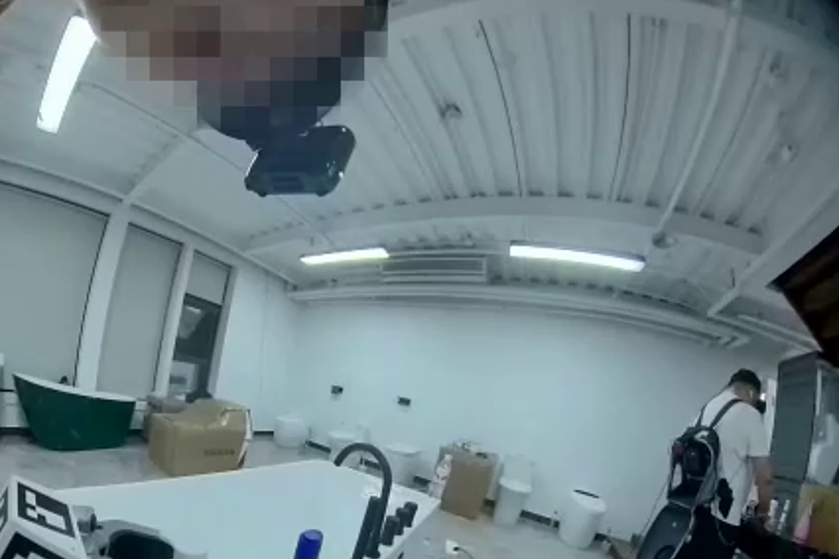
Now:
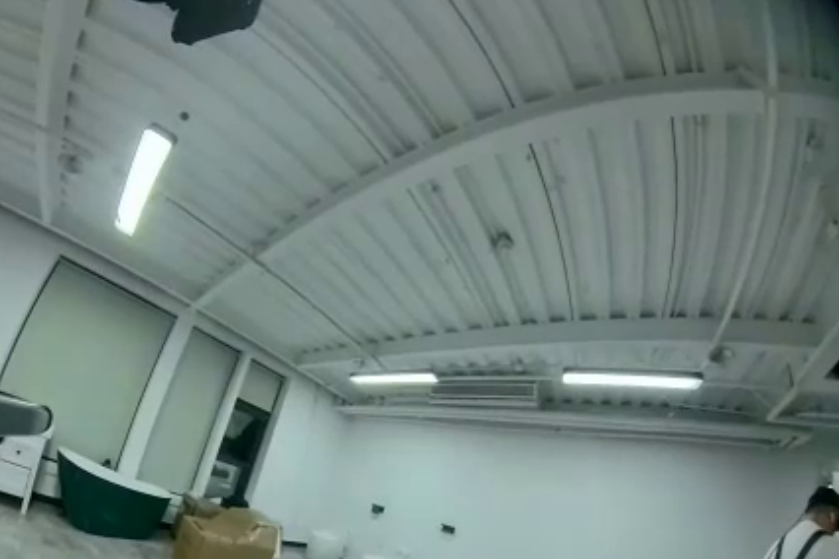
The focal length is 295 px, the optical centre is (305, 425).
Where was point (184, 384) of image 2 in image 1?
[127, 286]
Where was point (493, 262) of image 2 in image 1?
[442, 134]
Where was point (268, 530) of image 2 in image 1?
[237, 413]
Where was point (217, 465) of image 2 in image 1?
[175, 366]
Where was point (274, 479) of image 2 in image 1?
[234, 370]
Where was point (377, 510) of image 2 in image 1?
[336, 391]
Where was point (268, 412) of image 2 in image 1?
[219, 304]
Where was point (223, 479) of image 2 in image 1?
[181, 385]
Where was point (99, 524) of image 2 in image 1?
[70, 442]
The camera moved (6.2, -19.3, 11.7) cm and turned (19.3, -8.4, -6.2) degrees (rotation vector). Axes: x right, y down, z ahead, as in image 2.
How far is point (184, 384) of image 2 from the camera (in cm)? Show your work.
In image 1: (127, 286)
Lens distortion: too large to triangulate
Depth by eye ≈ 360.4 cm
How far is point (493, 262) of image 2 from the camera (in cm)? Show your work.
In image 1: (442, 134)
Lens distortion: too large to triangulate
Depth by eye ≈ 167.1 cm
